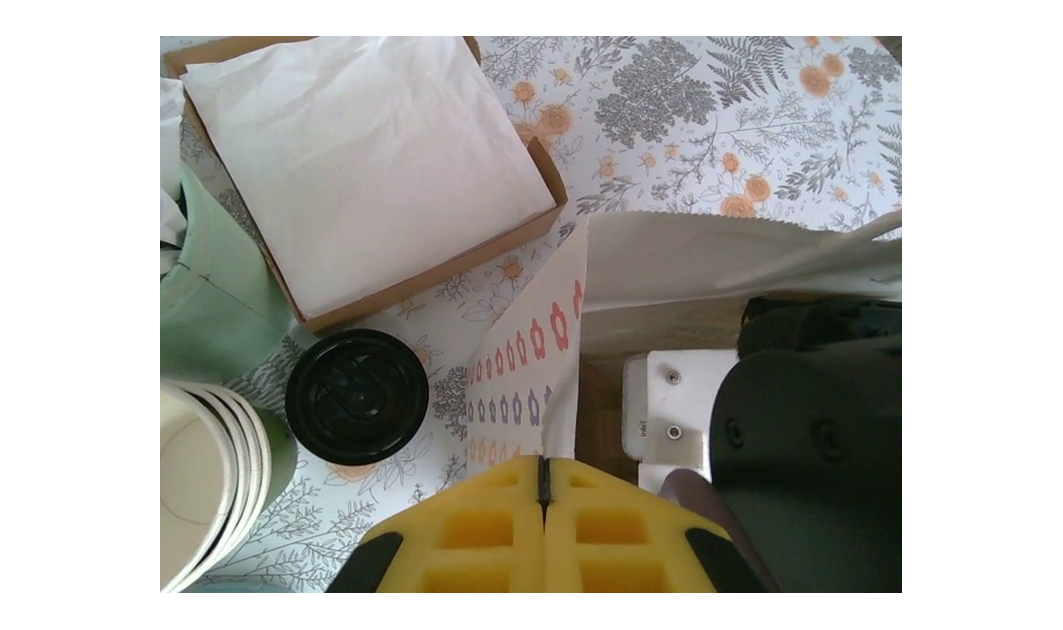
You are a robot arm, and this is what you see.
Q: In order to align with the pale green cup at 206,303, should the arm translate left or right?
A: Left
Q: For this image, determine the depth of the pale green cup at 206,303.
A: Approximately 21.3 cm
